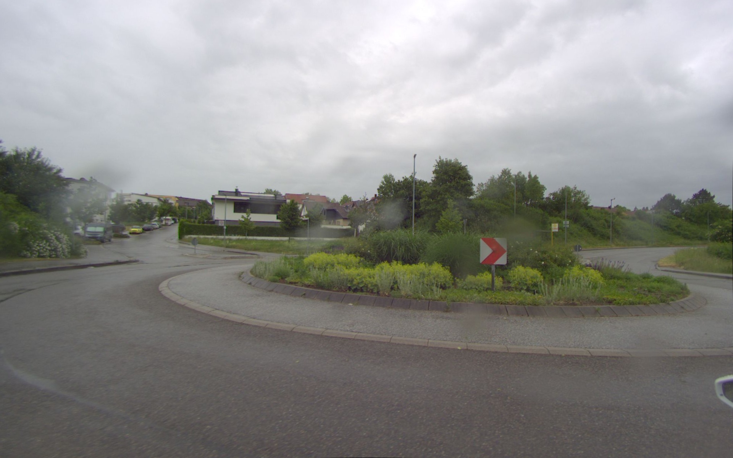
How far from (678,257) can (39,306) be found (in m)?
36.5

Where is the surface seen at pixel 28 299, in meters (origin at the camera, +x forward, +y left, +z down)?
(7.18, 6.51, 1.24)

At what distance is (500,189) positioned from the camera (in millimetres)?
54937

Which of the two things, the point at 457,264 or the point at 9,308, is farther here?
the point at 457,264

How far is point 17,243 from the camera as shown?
18.1 metres

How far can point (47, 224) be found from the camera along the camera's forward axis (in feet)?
64.3

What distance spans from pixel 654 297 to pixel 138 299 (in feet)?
33.4

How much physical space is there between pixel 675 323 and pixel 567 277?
3.12 m

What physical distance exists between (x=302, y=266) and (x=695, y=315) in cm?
829

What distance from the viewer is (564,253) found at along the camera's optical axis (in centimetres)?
1352

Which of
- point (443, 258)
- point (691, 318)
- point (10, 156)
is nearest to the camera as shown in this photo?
point (691, 318)

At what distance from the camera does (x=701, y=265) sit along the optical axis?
22.3 meters

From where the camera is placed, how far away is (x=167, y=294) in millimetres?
7695

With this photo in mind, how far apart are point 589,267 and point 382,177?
50490 mm

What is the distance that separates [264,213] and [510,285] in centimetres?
6236

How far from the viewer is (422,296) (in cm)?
695

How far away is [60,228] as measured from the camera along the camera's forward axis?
68.4 feet

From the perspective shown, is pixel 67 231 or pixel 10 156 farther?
pixel 10 156

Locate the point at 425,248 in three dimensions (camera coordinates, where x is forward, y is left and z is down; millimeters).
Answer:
(10403, -1570, 442)

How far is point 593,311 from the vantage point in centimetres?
660

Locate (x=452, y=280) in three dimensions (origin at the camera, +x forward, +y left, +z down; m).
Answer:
(9.15, -2.03, 1.15)

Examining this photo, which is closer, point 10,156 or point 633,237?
point 10,156

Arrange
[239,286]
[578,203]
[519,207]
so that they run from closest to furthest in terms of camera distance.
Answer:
1. [239,286]
2. [519,207]
3. [578,203]
